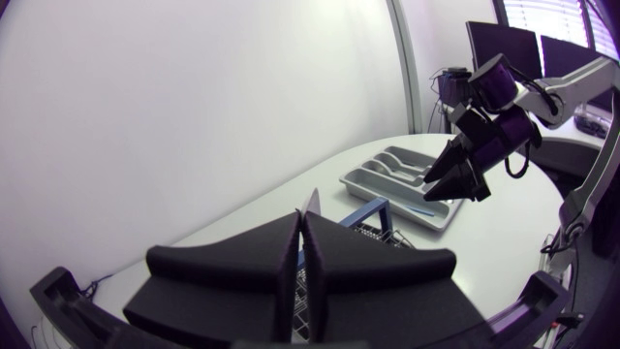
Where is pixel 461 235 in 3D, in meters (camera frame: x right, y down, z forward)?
(0.378, 0.180, 0.393)

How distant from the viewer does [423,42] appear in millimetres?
1364

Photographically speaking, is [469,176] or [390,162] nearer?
[469,176]

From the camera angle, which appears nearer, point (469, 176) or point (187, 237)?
point (469, 176)

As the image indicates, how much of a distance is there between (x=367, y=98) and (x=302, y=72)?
1.379 ft

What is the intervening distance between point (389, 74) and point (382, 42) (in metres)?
0.196

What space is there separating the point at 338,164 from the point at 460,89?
951 millimetres

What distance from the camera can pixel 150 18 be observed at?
464 mm

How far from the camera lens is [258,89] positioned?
0.741 m

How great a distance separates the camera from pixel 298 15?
2.499ft

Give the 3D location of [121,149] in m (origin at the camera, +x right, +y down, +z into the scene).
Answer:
(-0.547, -0.026, 0.505)

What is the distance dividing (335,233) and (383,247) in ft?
0.068

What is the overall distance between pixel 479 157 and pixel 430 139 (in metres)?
0.744

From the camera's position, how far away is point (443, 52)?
1.596 m

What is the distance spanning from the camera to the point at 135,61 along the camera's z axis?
0.474 m

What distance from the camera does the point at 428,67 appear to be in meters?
1.441

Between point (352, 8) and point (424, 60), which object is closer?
point (352, 8)

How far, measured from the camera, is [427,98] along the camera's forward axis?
145.9 cm

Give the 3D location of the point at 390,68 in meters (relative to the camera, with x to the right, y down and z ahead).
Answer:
(0.531, -0.533, 1.147)

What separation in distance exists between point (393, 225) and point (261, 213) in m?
0.420

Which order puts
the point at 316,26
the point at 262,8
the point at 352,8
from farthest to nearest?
the point at 352,8 > the point at 316,26 > the point at 262,8

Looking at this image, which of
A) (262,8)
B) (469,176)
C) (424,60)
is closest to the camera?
(469,176)

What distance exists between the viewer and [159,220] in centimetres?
61.3
